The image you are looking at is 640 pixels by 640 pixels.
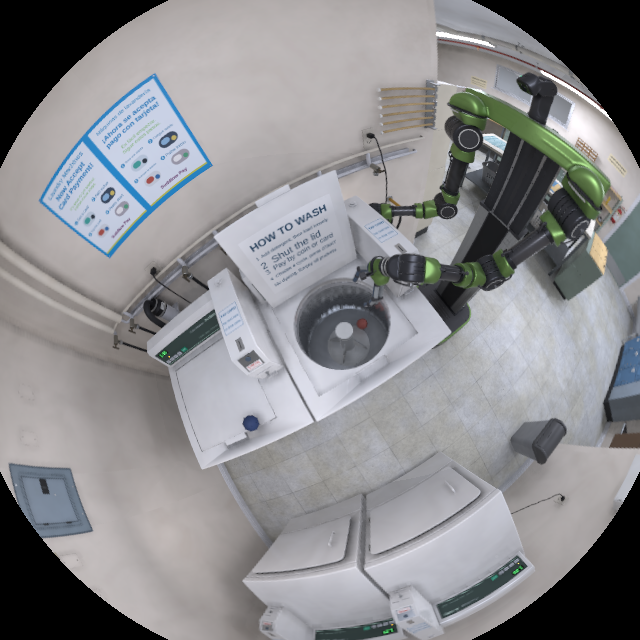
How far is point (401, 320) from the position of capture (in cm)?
82.9

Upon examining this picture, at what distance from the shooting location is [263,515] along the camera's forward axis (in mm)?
1335

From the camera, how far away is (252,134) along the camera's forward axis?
1.895ft

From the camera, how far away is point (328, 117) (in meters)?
0.630

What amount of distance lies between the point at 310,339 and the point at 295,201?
34.58 inches

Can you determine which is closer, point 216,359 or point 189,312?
point 189,312

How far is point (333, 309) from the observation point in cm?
135.1

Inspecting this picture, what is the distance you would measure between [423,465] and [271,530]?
1.510 metres

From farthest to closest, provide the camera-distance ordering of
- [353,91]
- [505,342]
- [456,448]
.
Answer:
[505,342]
[456,448]
[353,91]

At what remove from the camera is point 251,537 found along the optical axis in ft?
3.608

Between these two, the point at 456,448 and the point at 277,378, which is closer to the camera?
the point at 277,378

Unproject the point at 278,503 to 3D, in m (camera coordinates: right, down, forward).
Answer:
(-0.367, 1.622, 1.370)

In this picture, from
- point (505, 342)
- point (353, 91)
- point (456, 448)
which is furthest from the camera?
point (505, 342)

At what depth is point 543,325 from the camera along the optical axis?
4.486 feet

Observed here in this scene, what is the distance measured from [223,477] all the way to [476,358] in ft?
8.213

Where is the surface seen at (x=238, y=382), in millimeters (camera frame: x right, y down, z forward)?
(-358, 275, 865)

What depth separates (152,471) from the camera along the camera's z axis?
86.3 cm

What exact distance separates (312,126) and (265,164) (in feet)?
0.885

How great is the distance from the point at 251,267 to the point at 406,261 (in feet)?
1.751

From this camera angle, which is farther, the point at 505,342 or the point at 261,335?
the point at 505,342

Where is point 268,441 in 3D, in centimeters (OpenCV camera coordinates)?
(-20.9, 49.4, 75.4)

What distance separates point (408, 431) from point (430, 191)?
2.001 m

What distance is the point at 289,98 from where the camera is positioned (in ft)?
1.625
